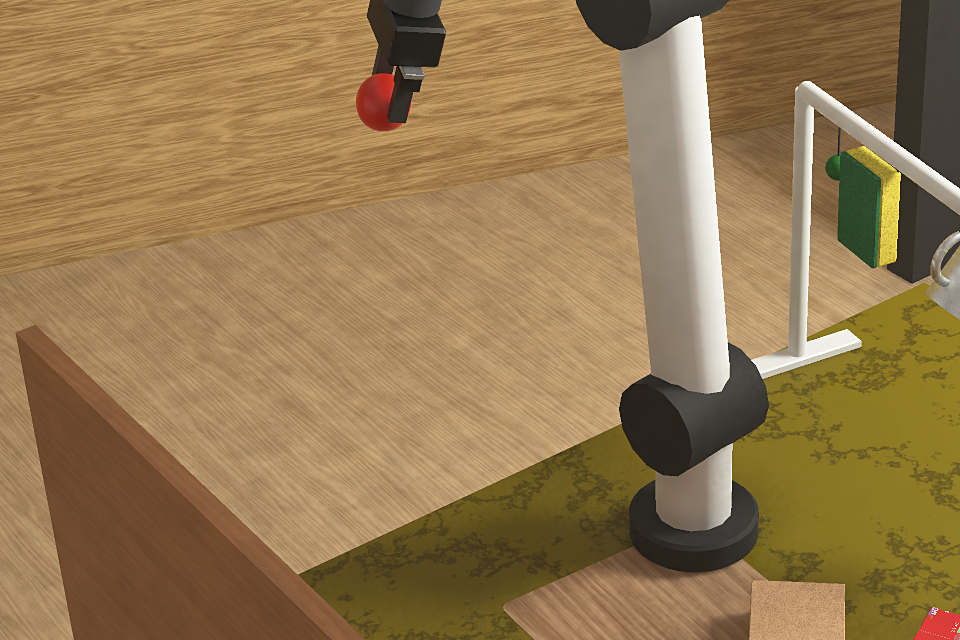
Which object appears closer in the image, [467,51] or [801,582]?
[801,582]

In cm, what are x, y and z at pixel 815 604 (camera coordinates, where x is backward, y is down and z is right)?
(-225.8, 28.1, 33.1)

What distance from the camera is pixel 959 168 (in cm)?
416.0

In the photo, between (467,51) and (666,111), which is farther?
(467,51)

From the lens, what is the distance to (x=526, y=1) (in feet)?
14.602

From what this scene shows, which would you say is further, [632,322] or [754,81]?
[754,81]

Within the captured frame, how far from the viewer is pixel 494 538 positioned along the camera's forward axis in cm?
244.0

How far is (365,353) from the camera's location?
412.4cm

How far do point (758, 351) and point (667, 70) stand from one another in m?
1.988

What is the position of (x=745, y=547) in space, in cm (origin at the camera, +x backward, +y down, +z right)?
(-238.1, 23.7, 27.6)

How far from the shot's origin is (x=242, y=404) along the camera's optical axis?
4.007 metres

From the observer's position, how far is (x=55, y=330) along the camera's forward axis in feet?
13.914

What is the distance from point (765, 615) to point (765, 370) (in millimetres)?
477

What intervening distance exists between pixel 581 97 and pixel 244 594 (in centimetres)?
288.2

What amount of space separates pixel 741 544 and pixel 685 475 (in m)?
0.101

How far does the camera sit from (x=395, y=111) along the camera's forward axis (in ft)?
8.215

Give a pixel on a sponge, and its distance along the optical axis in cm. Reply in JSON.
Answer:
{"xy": [868, 206], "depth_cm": 239.2}

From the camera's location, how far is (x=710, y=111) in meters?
4.708
